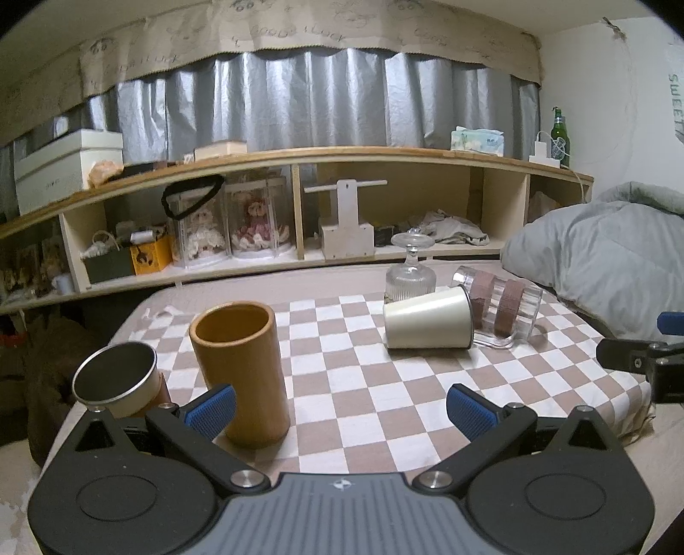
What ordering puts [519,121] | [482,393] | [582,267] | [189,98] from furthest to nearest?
1. [519,121]
2. [189,98]
3. [582,267]
4. [482,393]

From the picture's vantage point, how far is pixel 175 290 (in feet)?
2.282

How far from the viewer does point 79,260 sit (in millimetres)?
711

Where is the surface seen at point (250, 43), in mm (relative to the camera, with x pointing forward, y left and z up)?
(730, 292, 867)

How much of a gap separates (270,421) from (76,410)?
28.3cm

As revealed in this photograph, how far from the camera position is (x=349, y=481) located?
61mm

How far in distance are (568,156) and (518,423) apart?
1.332 meters

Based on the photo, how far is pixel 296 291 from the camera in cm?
62.8

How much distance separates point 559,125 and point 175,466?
55.37 inches

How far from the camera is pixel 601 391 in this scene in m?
0.289

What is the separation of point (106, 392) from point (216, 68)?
1035mm

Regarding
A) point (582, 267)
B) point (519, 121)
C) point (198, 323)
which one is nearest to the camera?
point (198, 323)

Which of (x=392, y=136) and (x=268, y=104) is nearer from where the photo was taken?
(x=268, y=104)

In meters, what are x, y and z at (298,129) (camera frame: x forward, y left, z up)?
(0.941, 0.144, 0.613)

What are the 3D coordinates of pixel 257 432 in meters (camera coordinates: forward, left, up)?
(0.263, 0.074, -0.106)

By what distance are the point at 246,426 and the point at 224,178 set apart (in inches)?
29.66

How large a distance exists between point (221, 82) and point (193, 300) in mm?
742

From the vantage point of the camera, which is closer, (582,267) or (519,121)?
(582,267)

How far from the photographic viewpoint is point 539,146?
0.835m

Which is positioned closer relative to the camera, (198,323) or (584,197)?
(198,323)

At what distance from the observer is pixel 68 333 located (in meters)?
0.670

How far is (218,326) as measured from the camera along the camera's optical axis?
26.3 cm

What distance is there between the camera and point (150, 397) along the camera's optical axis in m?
0.214
